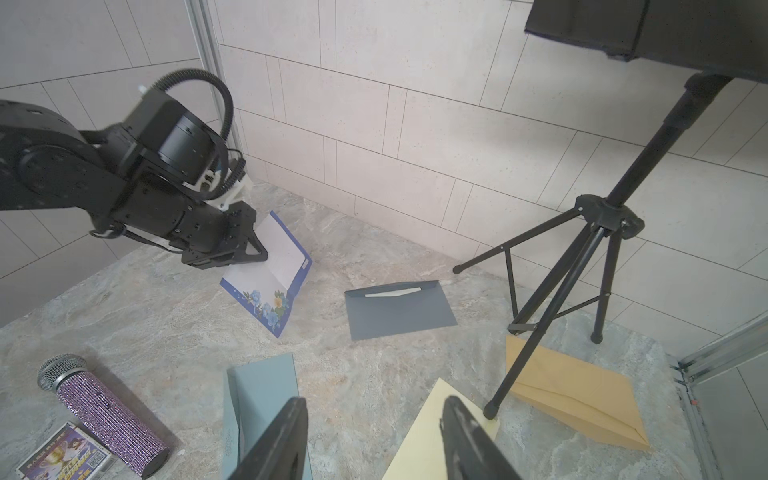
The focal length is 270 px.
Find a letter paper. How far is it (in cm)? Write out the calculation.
Pixel: (270, 278)
Edges: (247, 310), (298, 241)
Span in the image = √((298 − 247)² + (310 − 241)²) = 86 px
Physical span ≈ 12.6 cm
Depth = focal length × physical span / span in the image = 270 × 12.6 / 86 = 39.6 cm
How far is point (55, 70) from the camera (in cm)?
46.4
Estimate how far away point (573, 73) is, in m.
0.403
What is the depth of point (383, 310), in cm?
56.5
